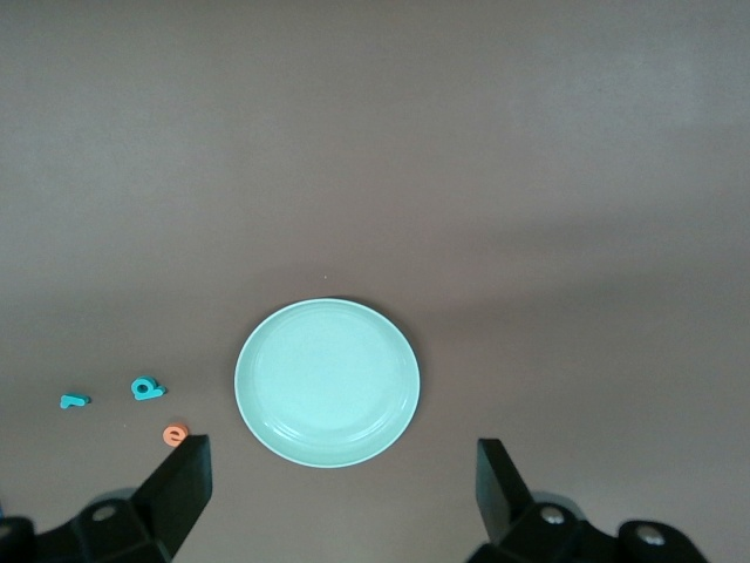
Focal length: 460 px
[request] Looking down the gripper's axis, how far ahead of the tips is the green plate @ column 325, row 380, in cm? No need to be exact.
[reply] 34
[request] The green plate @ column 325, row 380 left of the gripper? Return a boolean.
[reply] true
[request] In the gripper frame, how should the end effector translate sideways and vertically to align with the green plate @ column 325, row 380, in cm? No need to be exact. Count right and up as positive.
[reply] (-5, -9)
